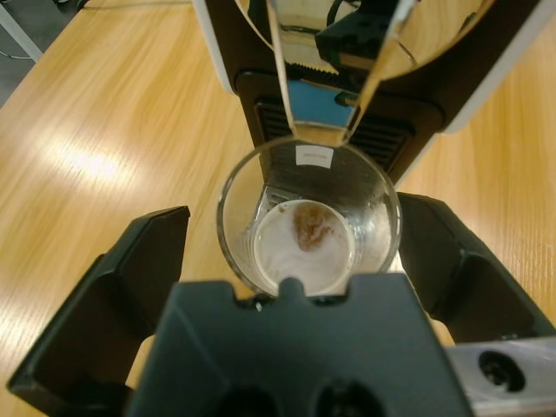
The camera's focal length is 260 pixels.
In this image, the depth of the point at 508,241 is roughly 20.1 cm.
In this image, the depth of the point at 203,254 is roughly 20.8 cm.
Of the two, the point at 119,204 and the point at 355,329, the farther is the point at 119,204.
Comparing how far the point at 513,196 and the point at 180,68 are from the camera, the nearer is the point at 513,196.
The camera is separated from the point at 89,152 by 24.5 cm.
A string stretched from the point at 119,204 to the point at 513,196 would measure 33.8 cm.
